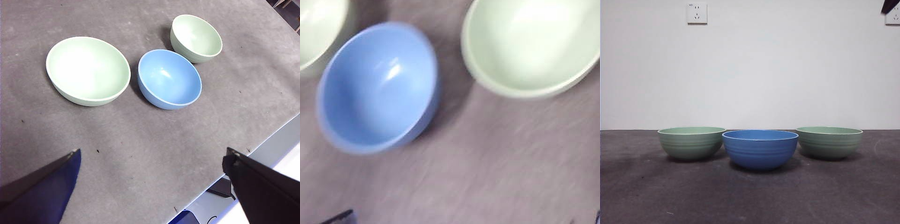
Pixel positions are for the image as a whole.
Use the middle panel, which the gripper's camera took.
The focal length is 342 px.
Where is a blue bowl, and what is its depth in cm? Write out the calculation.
Location: (377, 86)
Edge pixels: (317, 107), (438, 69)
Apparent span = sqrt((438 - 317)^2 + (107 - 69)^2) = 127 px
Actual span ≈ 14.0 cm
Distance from the camera = focal length * actual span / apparent span = 342 * 14.0 / 127 = 37.7 cm
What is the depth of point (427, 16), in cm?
42.6
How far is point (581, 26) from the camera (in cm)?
34.3
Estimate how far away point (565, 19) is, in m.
0.355
